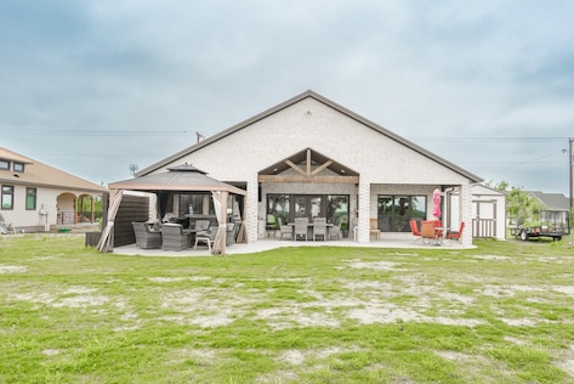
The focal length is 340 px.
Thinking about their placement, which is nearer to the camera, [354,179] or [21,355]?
[21,355]

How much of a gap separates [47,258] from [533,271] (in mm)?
12906

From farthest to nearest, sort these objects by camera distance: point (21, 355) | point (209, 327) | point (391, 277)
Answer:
1. point (391, 277)
2. point (209, 327)
3. point (21, 355)

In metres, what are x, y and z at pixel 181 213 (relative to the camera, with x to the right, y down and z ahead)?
(-4.91, 1.02, 16.38)

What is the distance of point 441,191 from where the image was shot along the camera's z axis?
16.9 meters

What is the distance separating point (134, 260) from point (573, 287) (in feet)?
34.0

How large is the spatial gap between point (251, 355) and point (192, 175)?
9927 mm

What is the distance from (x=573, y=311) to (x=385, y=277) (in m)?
3.30

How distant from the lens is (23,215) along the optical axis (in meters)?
22.7

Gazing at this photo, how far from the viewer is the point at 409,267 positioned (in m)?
8.46

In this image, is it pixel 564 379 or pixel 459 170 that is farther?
pixel 459 170

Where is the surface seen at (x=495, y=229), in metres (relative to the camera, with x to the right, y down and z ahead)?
(12.23, 2.18, 18.83)

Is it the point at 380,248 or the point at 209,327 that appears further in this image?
the point at 380,248

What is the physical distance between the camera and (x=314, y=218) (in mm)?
16615

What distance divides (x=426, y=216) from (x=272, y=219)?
8304 millimetres

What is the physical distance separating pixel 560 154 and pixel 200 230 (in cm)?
4094

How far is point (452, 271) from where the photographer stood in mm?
7921

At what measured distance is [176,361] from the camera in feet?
10.1

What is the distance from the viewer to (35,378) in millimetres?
2808

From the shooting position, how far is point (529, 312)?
4.50 m

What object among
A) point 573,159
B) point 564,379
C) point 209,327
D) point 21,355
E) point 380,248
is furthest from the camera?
point 573,159

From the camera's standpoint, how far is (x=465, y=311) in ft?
15.0

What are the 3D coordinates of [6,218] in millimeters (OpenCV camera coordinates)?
(-16389, 1576, 21290)
